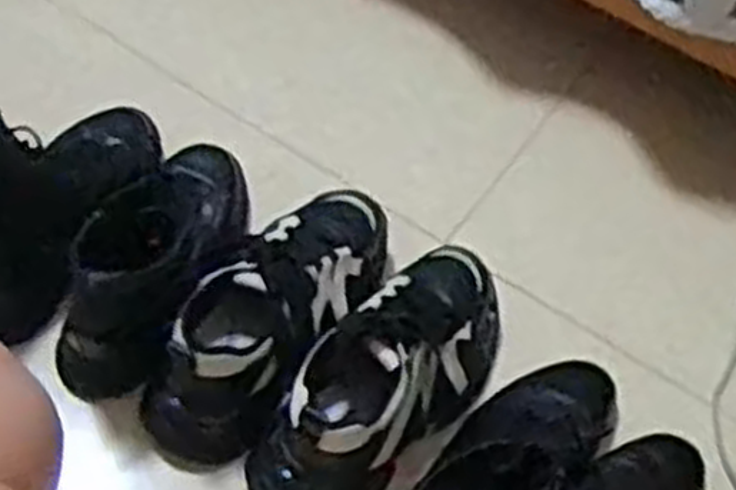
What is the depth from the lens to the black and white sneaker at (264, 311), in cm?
90.0
